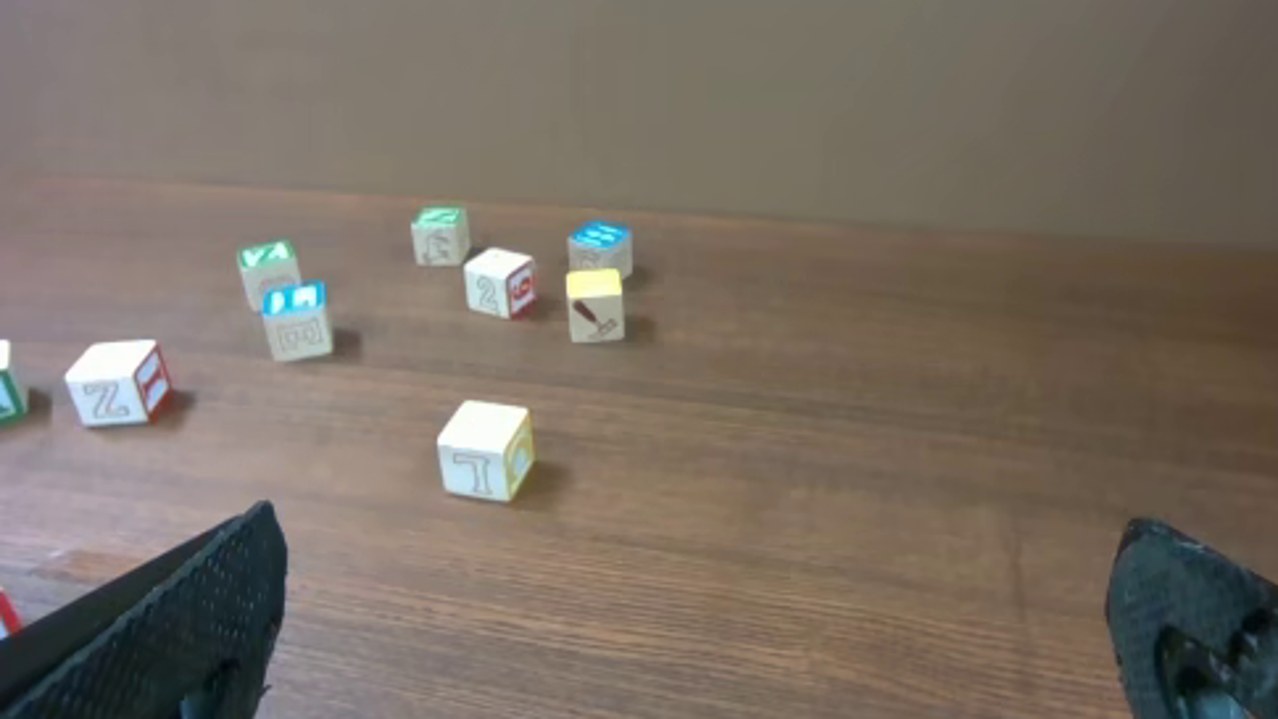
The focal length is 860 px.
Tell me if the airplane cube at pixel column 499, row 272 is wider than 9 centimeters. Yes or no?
no
